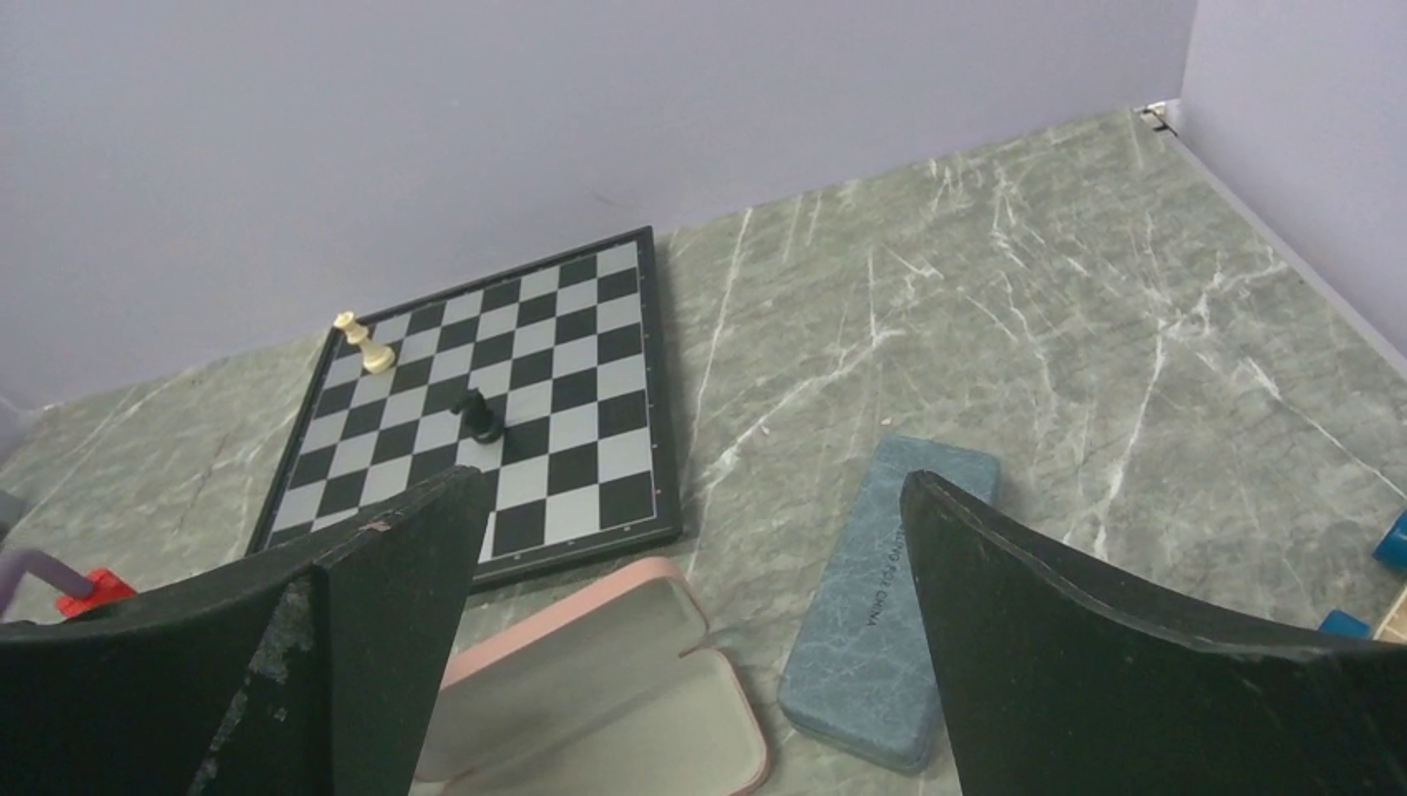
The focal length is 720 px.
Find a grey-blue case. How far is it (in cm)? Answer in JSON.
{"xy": [856, 692], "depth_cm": 31.6}
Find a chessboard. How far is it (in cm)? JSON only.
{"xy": [540, 335], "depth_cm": 57.1}
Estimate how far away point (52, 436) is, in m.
0.721
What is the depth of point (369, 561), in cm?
10.1
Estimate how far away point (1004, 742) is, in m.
0.096
